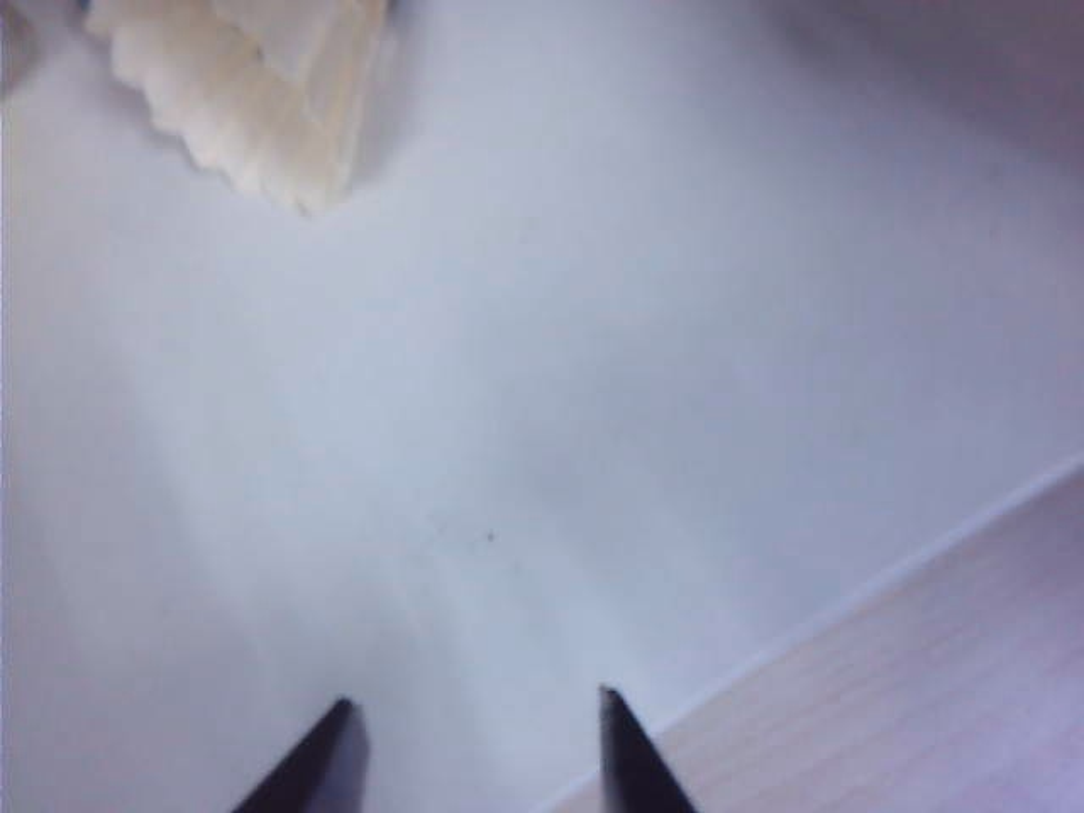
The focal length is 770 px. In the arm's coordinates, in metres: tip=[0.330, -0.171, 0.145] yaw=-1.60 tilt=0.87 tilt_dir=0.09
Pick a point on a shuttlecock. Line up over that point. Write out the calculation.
Shuttlecock: pixel (258, 80)
Spot straight below the gripper: (555, 710)
Offset right in the image ≈ -0.085 m
Offset up in the image ≈ 0.161 m
Image right, in the arm's axes = (cos(yaw), sin(yaw)) = (cos(-1.60), sin(-1.60)) = (-0.029, -1.000)
Image up, in the arm's axes = (-sin(yaw), cos(yaw)) = (1.000, -0.029)
Move = offset right × image right + offset up × image up = -0.085 × (-0.029, -1.000) + 0.161 × (1.000, -0.029) = (0.163, 0.080) m
Goal = tip + move = (0.330, -0.171) + (0.163, 0.080) = (0.493, -0.091) m
Distance to move = √(0.163² + 0.080²) = 0.182 m
Lined up before moving (within 0.02 m)? 0.182 ≥ 0.02, so no
